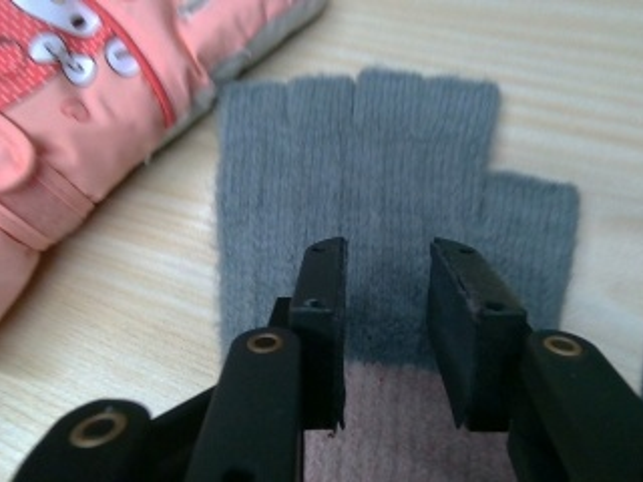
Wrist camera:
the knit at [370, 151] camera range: 13.2 cm
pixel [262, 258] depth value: 12.7 cm
